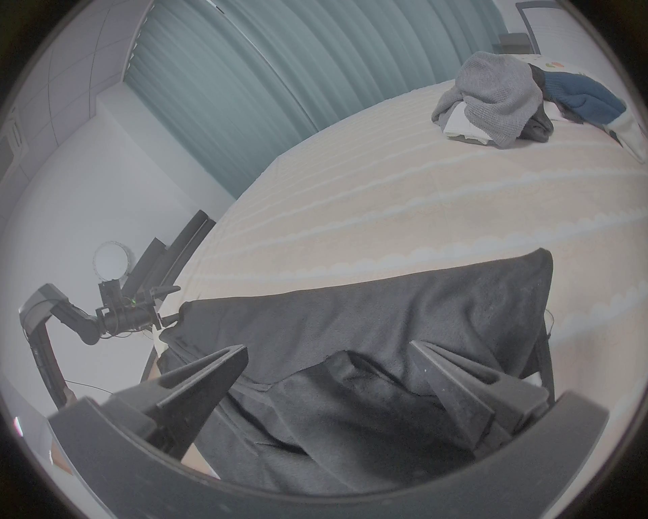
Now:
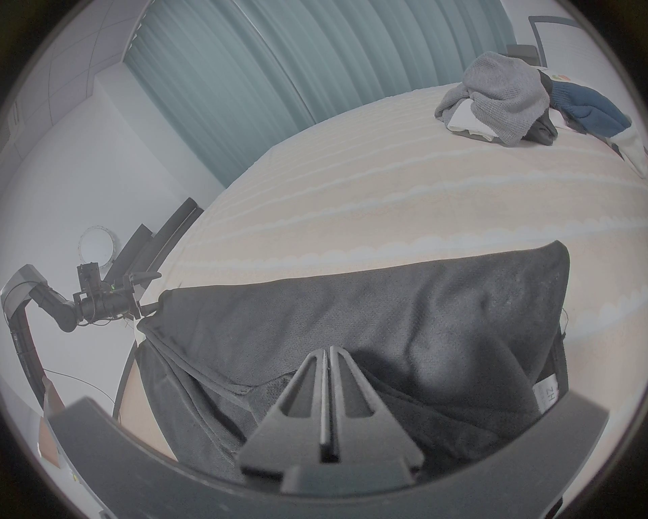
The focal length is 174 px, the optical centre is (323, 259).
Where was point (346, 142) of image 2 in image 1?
[348, 151]
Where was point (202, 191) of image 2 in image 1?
[211, 203]
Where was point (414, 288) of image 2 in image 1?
[408, 296]
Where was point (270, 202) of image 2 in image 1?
[280, 216]
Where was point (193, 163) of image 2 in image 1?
[201, 176]
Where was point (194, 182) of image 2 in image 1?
[203, 194]
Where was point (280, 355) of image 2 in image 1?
[296, 357]
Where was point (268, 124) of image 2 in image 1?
[272, 134]
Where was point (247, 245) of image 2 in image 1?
[261, 259]
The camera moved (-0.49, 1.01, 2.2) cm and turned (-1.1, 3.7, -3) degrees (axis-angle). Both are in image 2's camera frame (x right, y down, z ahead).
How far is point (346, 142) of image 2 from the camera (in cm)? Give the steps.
In image 1: (348, 151)
Lens distortion: too large to triangulate
Depth ≈ 40.6 cm
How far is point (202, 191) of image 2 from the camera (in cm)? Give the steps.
In image 1: (211, 203)
Lens distortion: too large to triangulate
Depth ≈ 193.9 cm
